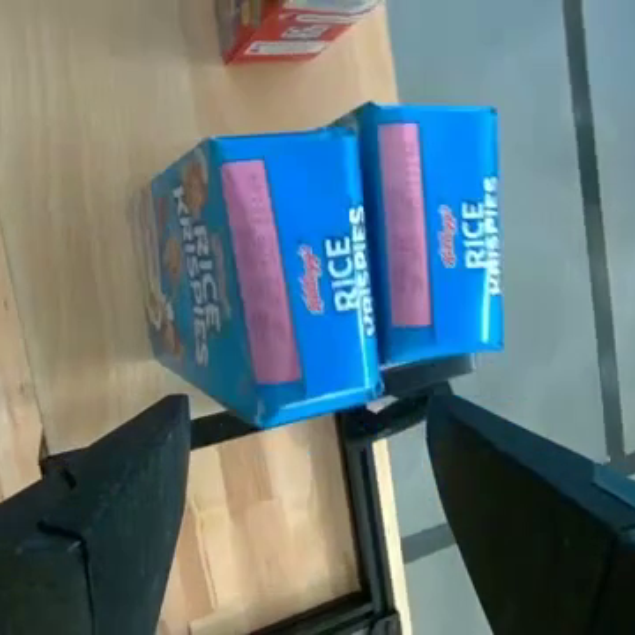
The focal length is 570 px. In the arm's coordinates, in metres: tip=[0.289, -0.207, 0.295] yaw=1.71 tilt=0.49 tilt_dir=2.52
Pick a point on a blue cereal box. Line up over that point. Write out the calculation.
Blue cereal box: pixel (260, 309)
Where the gripper would land: (258, 393)
Gap right in the picture ~ 0.000 m
Gap up in the picture ~ 0.020 m
Picture right, in the arm's axes = (cos(yaw), sin(yaw)) = (cos(1.71), sin(1.71)) = (-0.139, 0.990)
Picture up, in the arm's axes = (-sin(yaw), cos(yaw)) = (-0.990, -0.139)
Move = gap right * picture right + gap up * picture up = 0.000 * (-0.139, 0.990) + 0.020 * (-0.990, -0.139) = (-0.020, -0.003) m
Target = tip + move = (0.289, -0.207) + (-0.020, -0.003) = (0.269, -0.210) m
Distance to move = sqrt((-0.020)**2 + (-0.003)**2) = 0.02022 m
Lined up already (within 0.02 m)? 0.02022 >= 0.02, so no
